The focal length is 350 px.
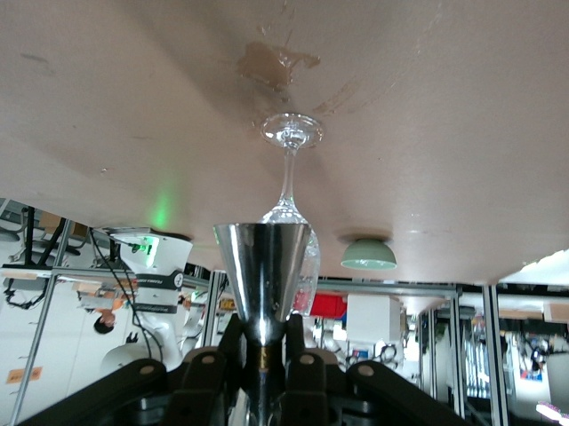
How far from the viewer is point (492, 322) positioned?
127.2 cm

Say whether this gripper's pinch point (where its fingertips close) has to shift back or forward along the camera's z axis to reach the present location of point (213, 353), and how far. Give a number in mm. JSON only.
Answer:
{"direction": "back", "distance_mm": 44}

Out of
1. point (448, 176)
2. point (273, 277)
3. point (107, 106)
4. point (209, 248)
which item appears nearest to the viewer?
point (273, 277)

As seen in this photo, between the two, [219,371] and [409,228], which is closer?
[219,371]

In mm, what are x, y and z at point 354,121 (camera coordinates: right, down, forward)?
(69, -98, 352)

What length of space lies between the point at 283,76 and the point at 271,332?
9.14 inches

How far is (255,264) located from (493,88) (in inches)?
10.85

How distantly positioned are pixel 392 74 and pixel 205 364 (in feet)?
0.858

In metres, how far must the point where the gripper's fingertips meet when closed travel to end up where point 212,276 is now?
1.595

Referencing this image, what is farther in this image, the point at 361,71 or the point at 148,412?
the point at 361,71

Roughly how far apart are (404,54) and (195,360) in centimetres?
25.4

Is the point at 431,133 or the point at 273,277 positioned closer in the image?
the point at 273,277

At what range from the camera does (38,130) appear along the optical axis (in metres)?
0.421

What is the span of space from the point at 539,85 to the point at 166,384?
1.113 feet

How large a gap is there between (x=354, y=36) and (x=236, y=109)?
5.68 inches

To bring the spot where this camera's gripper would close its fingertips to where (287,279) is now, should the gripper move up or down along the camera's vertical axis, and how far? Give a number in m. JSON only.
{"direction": "up", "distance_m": 0.038}

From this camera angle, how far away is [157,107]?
35.6 centimetres

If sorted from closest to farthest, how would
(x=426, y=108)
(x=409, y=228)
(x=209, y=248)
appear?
(x=426, y=108)
(x=409, y=228)
(x=209, y=248)

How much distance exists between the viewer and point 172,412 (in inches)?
3.37

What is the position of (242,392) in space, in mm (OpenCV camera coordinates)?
(-17, 69, 133)

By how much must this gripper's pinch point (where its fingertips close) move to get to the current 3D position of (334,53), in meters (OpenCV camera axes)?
(0.047, -0.189, 0.101)

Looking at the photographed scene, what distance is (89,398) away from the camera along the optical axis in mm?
97

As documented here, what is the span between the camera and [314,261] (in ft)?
1.117

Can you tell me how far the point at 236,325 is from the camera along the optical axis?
5.78 inches

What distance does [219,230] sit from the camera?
5.24 inches

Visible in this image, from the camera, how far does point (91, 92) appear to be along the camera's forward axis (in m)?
0.338

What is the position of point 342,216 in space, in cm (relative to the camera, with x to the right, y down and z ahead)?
(10.7, -0.1, 66.3)
